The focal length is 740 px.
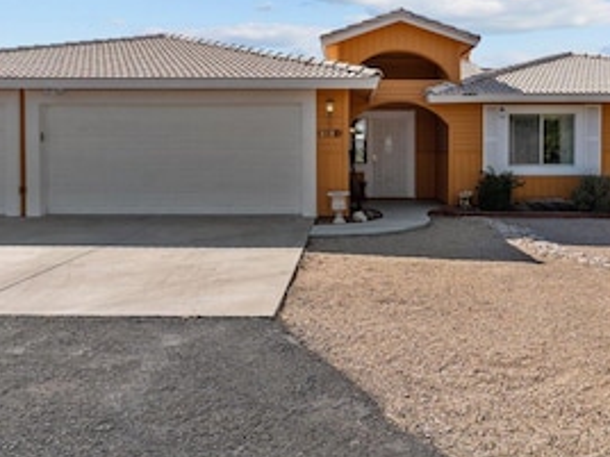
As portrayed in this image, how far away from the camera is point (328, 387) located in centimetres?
510

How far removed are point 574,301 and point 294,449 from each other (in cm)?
449

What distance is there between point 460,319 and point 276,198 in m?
7.86

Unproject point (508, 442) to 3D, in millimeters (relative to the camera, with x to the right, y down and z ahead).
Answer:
(1153, 1191, 4218)

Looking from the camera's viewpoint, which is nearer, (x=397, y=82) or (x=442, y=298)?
(x=442, y=298)

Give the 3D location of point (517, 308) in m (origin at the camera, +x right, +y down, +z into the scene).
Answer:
(2.13, 0.78, 7.34)

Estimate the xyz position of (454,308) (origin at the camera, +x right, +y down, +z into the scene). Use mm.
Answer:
(1493, 776, 7367)

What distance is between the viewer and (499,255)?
34.6ft

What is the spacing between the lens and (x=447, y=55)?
17.9 meters

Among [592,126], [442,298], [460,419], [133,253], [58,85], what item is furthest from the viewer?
[592,126]

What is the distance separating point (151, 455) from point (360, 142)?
15.4 metres

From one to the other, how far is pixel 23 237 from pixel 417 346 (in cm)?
799

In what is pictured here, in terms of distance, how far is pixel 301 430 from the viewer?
14.4 feet

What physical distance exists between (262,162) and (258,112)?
968 millimetres

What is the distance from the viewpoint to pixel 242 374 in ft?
17.6

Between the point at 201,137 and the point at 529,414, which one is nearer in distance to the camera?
the point at 529,414

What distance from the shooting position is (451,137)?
1640 centimetres

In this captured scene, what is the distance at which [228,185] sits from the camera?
14392 millimetres

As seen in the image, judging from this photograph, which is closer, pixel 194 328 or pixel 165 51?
pixel 194 328

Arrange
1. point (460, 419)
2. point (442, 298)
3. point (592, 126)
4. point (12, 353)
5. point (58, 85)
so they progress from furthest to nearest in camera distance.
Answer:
point (592, 126) → point (58, 85) → point (442, 298) → point (12, 353) → point (460, 419)

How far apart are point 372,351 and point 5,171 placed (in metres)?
10.9

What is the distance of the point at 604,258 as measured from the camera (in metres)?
10.3

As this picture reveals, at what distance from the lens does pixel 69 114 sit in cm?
1439
